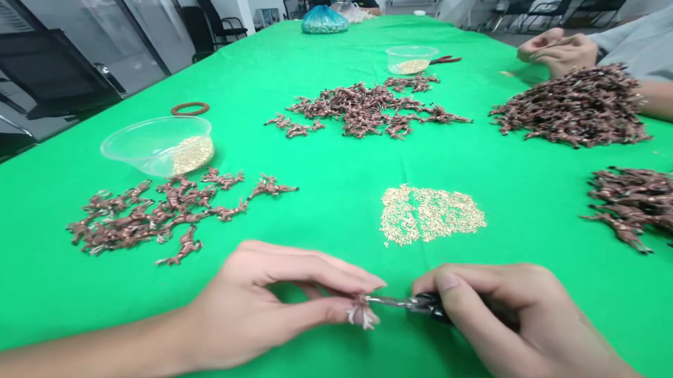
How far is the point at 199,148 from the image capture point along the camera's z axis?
309mm

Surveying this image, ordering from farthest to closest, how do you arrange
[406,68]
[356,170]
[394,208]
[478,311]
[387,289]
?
[406,68] > [356,170] > [394,208] > [387,289] > [478,311]

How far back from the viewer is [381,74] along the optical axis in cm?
64.1

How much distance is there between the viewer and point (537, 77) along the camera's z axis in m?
0.607

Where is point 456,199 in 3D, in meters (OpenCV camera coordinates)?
(0.143, 0.016, 0.280)

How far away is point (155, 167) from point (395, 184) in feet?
1.169

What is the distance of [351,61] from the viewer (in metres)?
0.734

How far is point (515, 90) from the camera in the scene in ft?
1.771

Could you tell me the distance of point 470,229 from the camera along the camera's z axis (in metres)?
0.249

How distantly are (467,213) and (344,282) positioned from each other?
0.625ft

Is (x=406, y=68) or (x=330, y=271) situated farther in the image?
(x=406, y=68)

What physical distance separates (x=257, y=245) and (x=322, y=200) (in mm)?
129

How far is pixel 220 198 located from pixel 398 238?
221 millimetres

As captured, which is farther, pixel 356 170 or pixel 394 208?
pixel 356 170

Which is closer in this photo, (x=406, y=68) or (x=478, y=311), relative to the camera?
(x=478, y=311)

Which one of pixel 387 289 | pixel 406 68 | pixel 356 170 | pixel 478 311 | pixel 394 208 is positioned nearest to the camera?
pixel 478 311

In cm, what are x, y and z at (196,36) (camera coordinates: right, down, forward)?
(-104.9, -152.8, 147.4)

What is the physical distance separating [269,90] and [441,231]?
57.7cm

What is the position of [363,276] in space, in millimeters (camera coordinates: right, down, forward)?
(18, 80, 160)

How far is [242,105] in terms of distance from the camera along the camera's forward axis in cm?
47.8

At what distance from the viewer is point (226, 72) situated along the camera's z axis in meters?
0.663

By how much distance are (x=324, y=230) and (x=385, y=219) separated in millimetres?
70

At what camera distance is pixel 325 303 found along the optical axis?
0.144m
